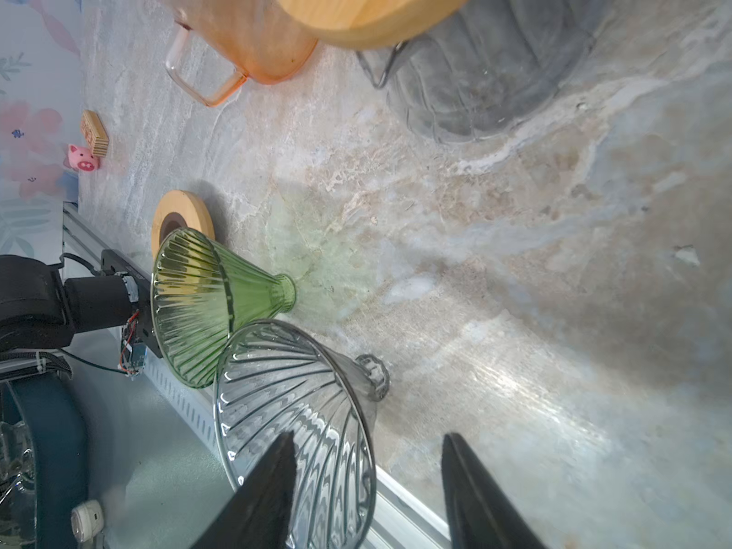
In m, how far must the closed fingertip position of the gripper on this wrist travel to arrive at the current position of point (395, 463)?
0.14

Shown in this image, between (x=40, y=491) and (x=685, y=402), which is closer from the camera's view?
(x=685, y=402)

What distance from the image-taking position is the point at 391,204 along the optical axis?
200mm

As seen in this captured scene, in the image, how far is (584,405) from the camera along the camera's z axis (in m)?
0.15

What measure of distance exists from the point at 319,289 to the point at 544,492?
181 mm

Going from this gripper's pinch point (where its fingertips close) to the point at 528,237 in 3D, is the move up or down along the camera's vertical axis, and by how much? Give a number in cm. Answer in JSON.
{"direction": "up", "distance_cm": 6.8}

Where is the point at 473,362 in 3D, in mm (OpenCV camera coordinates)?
(63, 48, 179)

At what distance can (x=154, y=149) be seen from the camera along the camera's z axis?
0.37m

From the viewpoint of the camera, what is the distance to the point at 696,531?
131 mm

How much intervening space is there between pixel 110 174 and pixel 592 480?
601mm

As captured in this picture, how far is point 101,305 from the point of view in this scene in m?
0.37

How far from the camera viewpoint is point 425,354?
0.20 m

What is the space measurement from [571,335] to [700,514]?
8.2cm

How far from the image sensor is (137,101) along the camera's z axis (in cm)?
37.9

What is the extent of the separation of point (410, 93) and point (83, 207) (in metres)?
0.59

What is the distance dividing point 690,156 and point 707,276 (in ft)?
0.15

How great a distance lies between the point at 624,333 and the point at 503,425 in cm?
7.5

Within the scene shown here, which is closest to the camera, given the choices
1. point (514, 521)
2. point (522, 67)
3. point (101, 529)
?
point (514, 521)

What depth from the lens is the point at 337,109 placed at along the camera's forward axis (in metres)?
0.22

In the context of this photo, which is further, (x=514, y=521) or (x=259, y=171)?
(x=259, y=171)

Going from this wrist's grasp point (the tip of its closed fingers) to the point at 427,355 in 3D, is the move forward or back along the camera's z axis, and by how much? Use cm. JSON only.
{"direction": "forward", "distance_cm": 10.0}

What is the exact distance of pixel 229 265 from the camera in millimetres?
183

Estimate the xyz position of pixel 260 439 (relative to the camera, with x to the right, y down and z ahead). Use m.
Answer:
(-0.065, 0.094, 0.189)

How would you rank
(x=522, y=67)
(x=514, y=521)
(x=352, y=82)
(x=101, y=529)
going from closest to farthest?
(x=514, y=521) → (x=522, y=67) → (x=352, y=82) → (x=101, y=529)

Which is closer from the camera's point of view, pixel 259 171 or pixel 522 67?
pixel 522 67

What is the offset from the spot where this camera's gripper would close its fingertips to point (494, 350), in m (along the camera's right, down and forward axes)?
(0.072, -0.010, 0.077)

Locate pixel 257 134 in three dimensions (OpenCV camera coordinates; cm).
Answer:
(-9.4, -11.3, 26.6)
